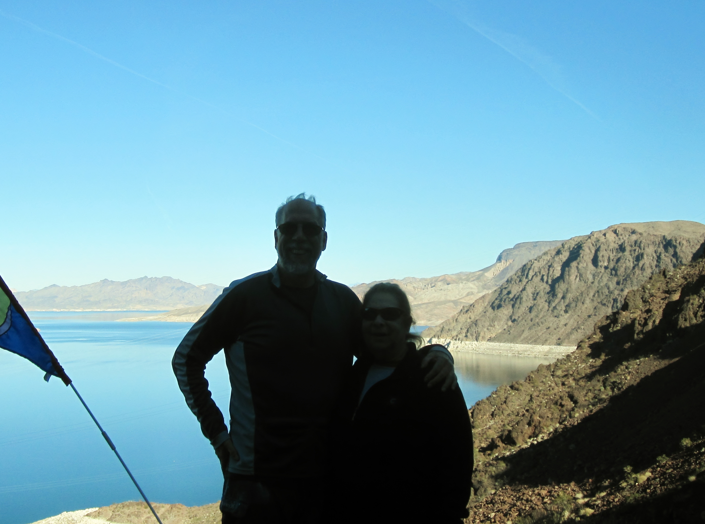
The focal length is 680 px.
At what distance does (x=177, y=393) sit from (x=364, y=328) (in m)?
61.7

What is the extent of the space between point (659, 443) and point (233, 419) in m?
6.76

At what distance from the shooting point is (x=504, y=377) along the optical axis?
55.2 m

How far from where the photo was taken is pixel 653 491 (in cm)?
573

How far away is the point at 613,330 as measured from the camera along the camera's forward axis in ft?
57.6

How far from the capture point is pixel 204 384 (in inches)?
103

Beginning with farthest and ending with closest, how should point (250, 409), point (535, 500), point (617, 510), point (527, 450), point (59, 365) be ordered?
point (527, 450), point (535, 500), point (617, 510), point (59, 365), point (250, 409)

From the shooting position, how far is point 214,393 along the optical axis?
4575 cm

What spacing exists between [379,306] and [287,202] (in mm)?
558

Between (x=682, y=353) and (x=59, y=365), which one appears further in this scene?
(x=682, y=353)

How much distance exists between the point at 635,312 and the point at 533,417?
6.77 metres

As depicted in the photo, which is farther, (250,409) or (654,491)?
(654,491)

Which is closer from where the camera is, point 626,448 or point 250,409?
point 250,409

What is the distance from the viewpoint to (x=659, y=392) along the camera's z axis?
1046 cm

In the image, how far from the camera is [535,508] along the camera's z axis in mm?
7030

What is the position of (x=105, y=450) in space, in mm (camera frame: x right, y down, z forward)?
(-15282, 11638, 41088)

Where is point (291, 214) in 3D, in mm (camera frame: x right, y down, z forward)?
(-239, -182, 2585)

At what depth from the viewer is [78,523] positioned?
21751 millimetres

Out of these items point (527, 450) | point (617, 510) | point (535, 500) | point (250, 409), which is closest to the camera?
point (250, 409)

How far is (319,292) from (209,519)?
16.7m

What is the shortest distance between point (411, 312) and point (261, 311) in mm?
551

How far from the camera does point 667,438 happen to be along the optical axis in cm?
797

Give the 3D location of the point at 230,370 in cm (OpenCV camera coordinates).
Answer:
(-45, 40, 249)
